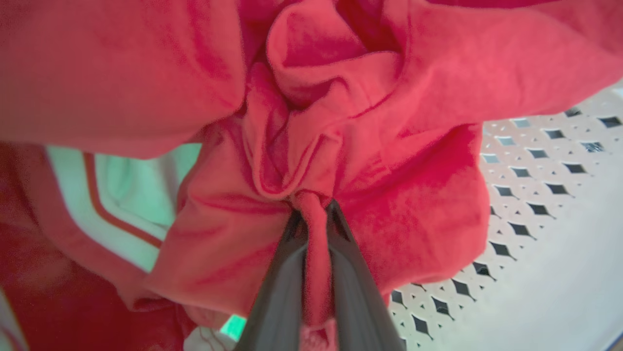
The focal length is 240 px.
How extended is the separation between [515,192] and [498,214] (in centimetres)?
1.3

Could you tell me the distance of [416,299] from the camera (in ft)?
0.39

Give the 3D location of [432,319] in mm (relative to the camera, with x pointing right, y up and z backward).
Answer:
(58, -63, -110)

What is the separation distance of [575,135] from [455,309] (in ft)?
0.32

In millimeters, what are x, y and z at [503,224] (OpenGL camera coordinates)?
(92, -18, -110)

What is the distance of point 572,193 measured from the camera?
99mm

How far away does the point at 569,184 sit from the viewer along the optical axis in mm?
101

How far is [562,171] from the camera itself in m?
0.10

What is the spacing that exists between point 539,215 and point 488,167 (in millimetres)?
31

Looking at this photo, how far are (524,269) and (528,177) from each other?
0.04 metres

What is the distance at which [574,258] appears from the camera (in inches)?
3.60

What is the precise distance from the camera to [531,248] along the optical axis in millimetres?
101

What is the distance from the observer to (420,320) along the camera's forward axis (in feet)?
0.37

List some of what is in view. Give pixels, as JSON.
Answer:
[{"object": "plain red garment", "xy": [389, 160]}]

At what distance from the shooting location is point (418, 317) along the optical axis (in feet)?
0.37
